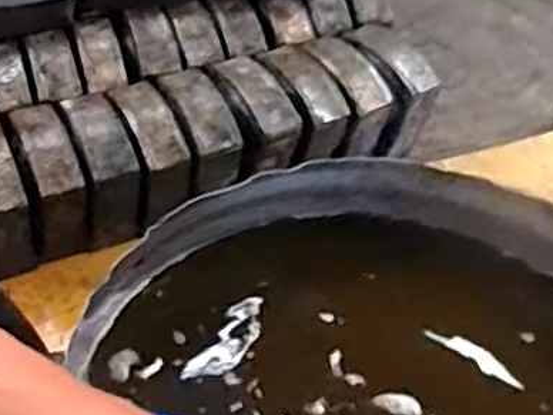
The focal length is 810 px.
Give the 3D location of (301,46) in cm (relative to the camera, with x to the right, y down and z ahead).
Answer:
(3.7, -25.4, 129.2)

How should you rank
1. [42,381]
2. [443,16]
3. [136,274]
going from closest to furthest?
[42,381] < [136,274] < [443,16]

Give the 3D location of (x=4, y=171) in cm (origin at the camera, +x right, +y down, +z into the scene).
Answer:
(-35.7, -4.6, 102.7)

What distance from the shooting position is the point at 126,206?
1.127m

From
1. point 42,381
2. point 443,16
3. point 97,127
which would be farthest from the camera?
point 443,16

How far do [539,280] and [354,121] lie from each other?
43.6 centimetres

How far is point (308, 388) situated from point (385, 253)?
6.94 inches

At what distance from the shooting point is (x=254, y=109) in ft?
3.879

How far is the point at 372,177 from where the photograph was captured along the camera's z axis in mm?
823

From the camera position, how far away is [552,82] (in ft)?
5.384

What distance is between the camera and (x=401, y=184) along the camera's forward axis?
0.830 m

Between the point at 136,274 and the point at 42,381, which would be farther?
the point at 136,274

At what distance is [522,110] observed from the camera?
156.9 centimetres

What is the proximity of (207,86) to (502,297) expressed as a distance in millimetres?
538

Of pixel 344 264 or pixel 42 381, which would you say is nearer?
pixel 42 381

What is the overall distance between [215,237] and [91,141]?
354 millimetres

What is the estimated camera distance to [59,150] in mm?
1072

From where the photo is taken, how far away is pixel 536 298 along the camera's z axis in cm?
84.3

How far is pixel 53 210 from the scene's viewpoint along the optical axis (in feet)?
3.481

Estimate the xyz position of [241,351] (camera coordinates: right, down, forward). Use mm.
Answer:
(-33, 130, 743)

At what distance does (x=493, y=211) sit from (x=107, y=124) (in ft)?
1.735

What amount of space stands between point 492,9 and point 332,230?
1.083m

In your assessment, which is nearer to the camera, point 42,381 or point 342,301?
point 42,381
